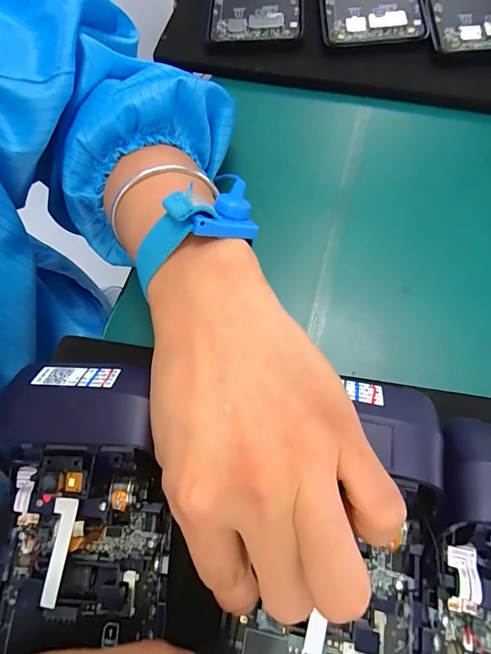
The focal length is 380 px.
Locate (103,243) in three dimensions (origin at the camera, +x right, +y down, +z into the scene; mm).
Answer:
(-94, -56, 245)

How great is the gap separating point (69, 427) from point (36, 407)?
1.9 cm

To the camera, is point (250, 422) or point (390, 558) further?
point (390, 558)

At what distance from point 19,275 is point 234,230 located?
139 mm

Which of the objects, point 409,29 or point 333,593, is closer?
point 333,593

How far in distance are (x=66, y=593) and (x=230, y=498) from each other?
4.46 inches

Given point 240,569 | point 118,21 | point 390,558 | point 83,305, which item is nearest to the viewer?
point 240,569

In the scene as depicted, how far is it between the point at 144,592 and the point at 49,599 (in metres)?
0.04

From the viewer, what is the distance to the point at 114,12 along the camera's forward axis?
24.3 cm

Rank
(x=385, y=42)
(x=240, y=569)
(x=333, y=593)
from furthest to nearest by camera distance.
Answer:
(x=385, y=42) → (x=240, y=569) → (x=333, y=593)

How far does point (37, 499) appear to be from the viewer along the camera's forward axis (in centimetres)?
18.3

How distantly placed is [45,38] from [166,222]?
14.0 centimetres

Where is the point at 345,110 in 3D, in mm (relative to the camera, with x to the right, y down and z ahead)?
(81, -178, 298)

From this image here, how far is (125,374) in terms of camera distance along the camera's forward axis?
18.5 centimetres

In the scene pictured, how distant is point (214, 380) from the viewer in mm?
139

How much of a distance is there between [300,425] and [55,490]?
111 millimetres

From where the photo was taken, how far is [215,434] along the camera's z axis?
13.1cm

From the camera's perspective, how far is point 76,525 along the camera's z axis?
18.1 cm

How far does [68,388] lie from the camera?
17.8cm

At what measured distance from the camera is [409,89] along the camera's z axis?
272 mm

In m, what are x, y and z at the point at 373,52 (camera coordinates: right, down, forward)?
(0.099, -0.214, 0.279)

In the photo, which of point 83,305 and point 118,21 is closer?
point 118,21

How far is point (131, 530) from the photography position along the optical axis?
0.635ft
